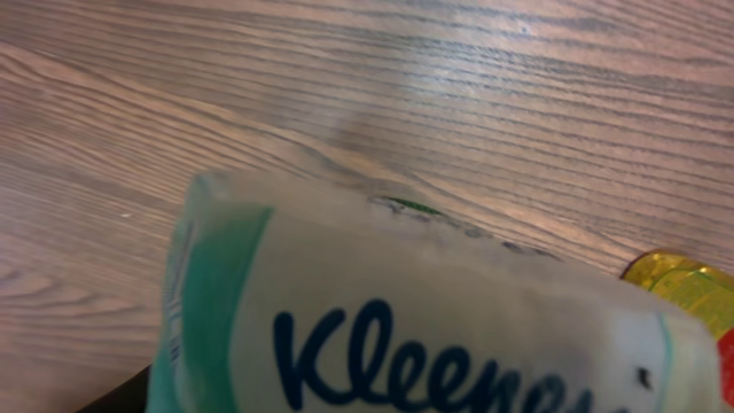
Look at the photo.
Seen from the camera, the point at [244, 133] lies at a depth of 9.7 inches.
The range from the camera to the point at [694, 259] is 10.0 inches.
The real-world distance between the point at [244, 133] and the point at [224, 59] is approximately 1.9 inches.
Measured from the camera, the point at [44, 73] is 9.5 inches away.
As far as I can tell, the point at [224, 59] is 9.2 inches from the camera.
Relative to the camera, the point at [60, 231] sits at a depth of 10.7 inches.
The distance separating the point at [44, 73] and the point at [60, 231] is roughly 4.3 inches.
